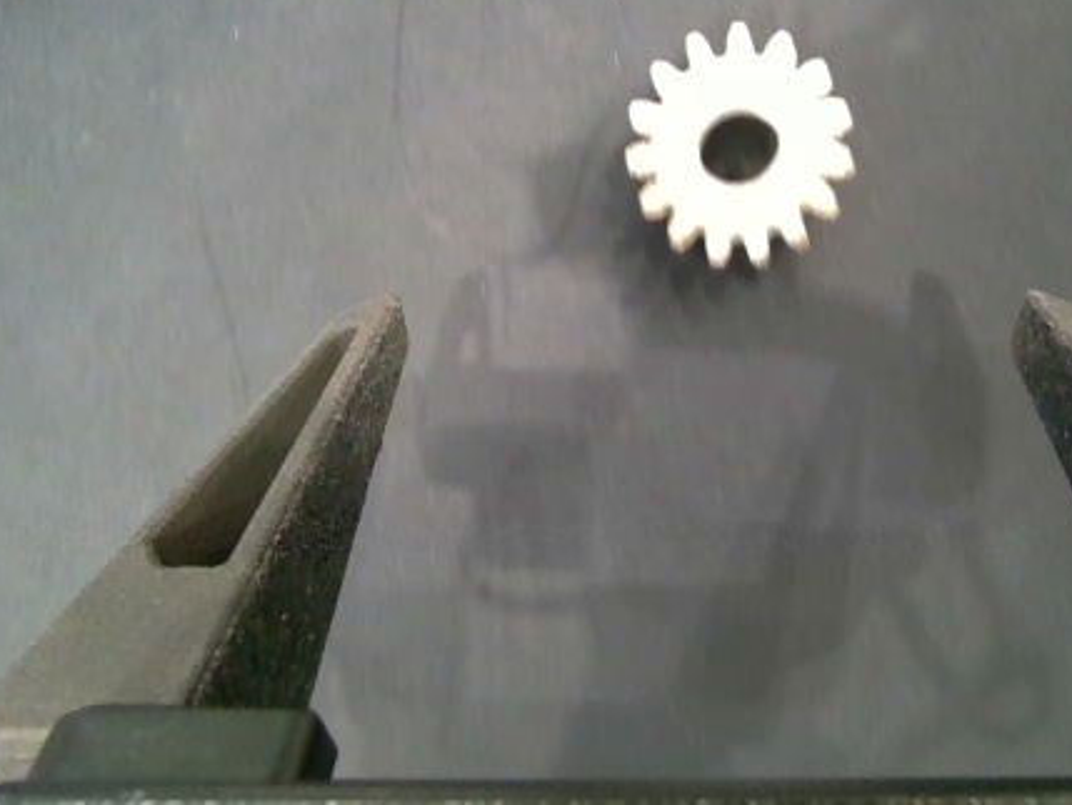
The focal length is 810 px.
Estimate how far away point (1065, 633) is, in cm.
20.0
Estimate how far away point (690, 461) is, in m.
0.194
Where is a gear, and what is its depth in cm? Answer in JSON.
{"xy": [738, 156], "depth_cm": 16.3}
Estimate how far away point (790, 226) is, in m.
0.153
